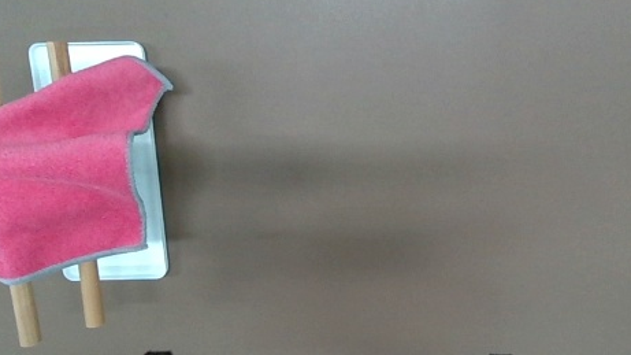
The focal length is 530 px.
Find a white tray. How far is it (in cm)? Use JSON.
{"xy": [148, 263], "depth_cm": 54.8}
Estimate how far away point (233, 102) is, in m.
0.520
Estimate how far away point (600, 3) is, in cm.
50.9
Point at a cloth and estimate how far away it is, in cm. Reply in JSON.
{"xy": [32, 185], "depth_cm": 39.2}
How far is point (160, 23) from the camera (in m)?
0.503
